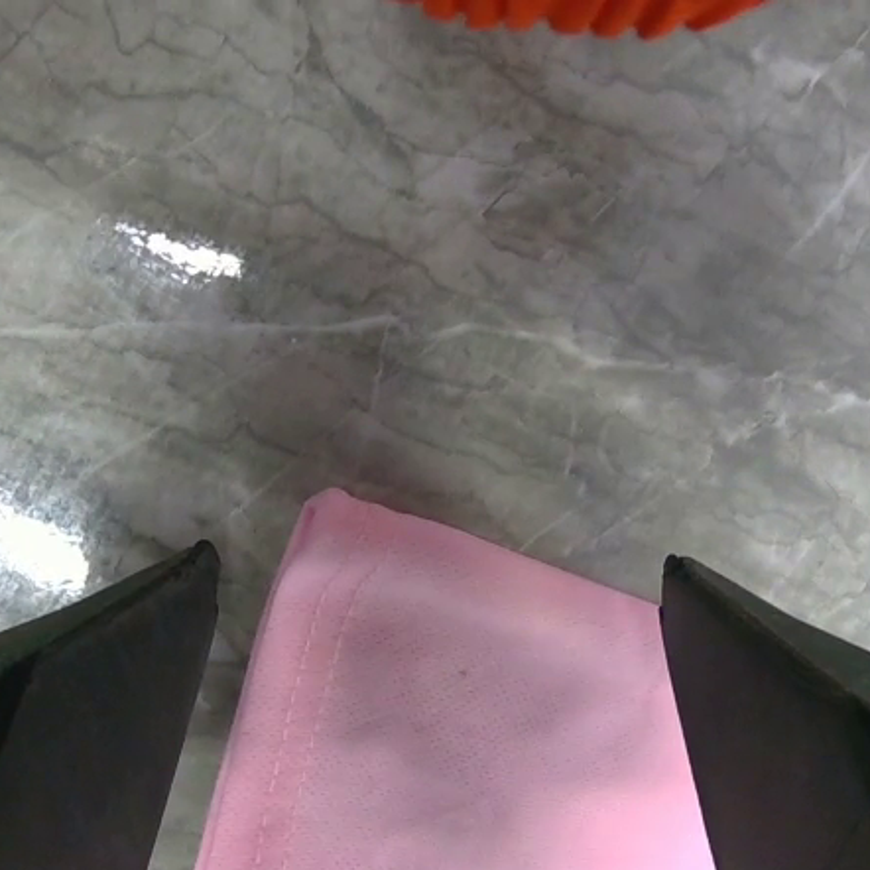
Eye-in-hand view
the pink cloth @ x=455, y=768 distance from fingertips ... 5.1 cm
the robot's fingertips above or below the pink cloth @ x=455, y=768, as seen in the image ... above
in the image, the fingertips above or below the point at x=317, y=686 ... above
